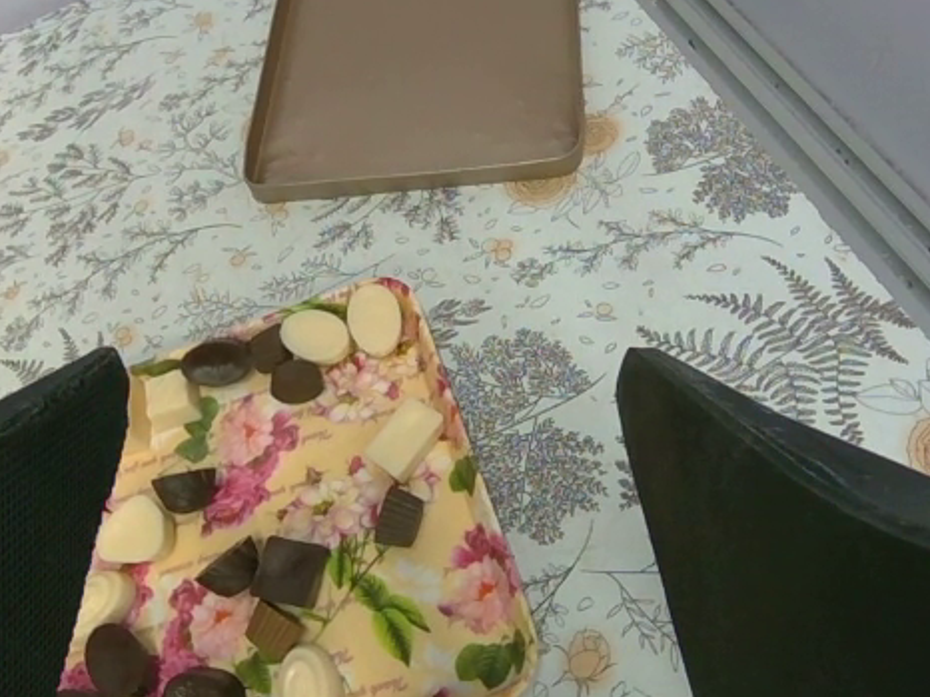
* **tool tip to the flowered tray at (422, 614):** 0.255 m
* **the chocolate at (292, 562) distance along gripper axis:** 0.059 m
* **the chocolate at (292, 562) left/right from fingers:** Left: 0.037 m
